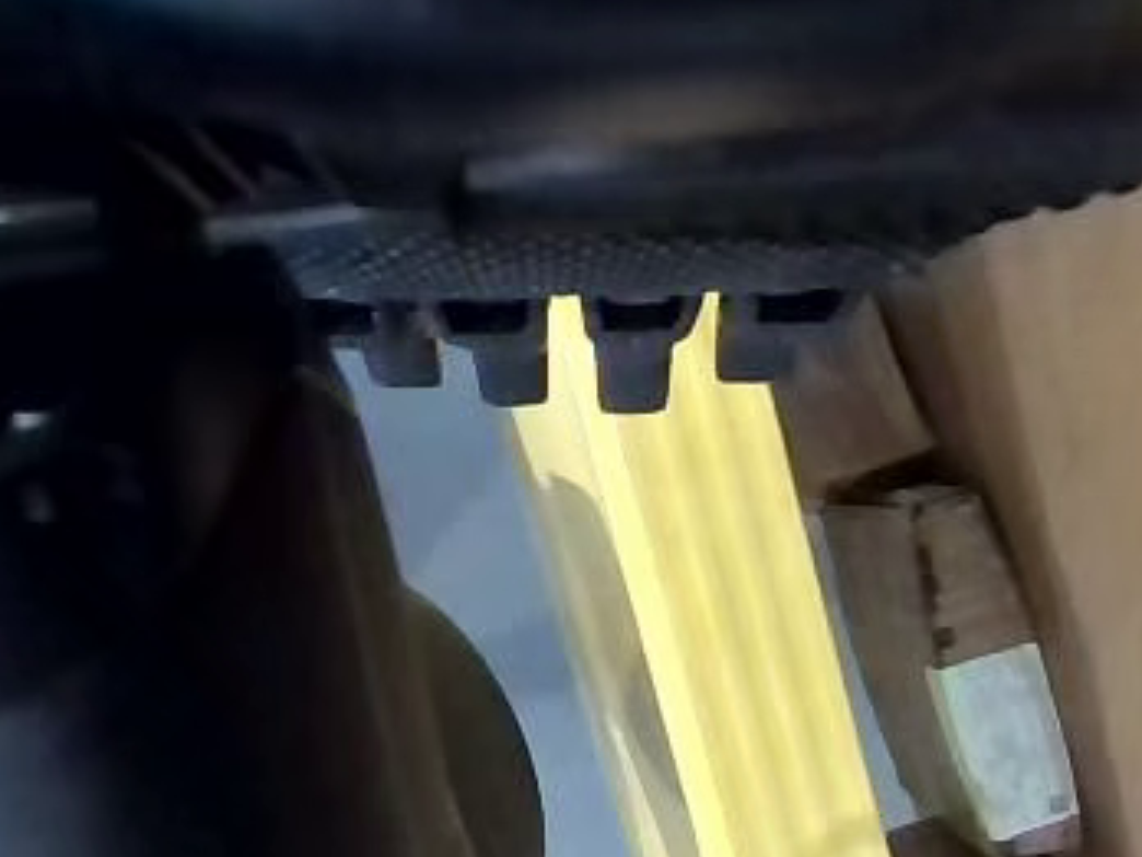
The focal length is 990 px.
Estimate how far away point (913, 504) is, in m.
0.48
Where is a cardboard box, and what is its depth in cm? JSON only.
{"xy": [923, 576], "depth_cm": 48.3}
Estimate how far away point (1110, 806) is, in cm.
51.4
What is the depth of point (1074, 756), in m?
0.51
